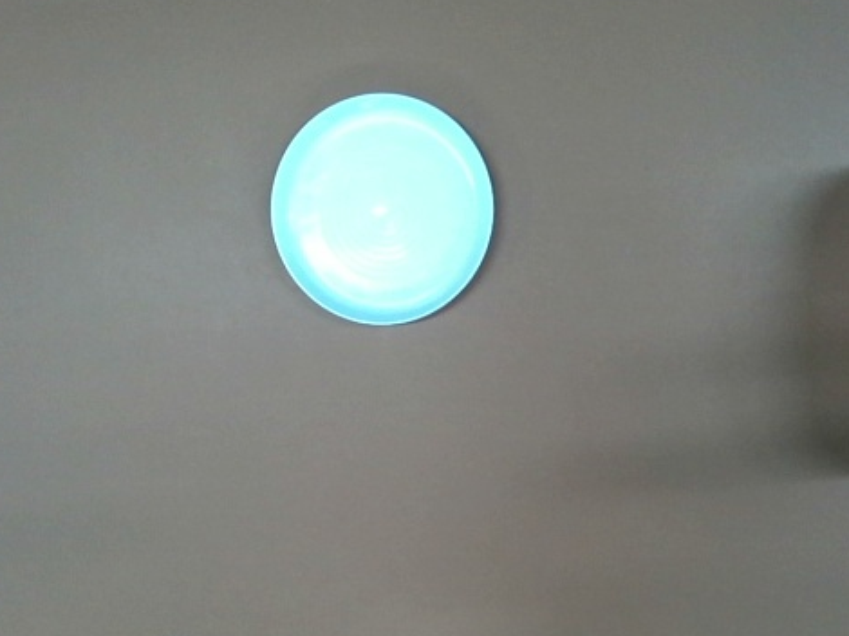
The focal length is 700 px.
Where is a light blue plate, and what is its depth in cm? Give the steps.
Location: (383, 192)
Edge pixels: (382, 94), (382, 324)
Apparent size = 324 - 94 = 230 px
True size: about 18.5 cm
Distance from the camera = focal length * true size / apparent size = 700 * 18.5 / 230 = 56.3 cm
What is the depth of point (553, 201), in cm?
58.1
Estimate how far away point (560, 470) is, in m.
0.62
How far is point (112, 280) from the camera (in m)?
0.62
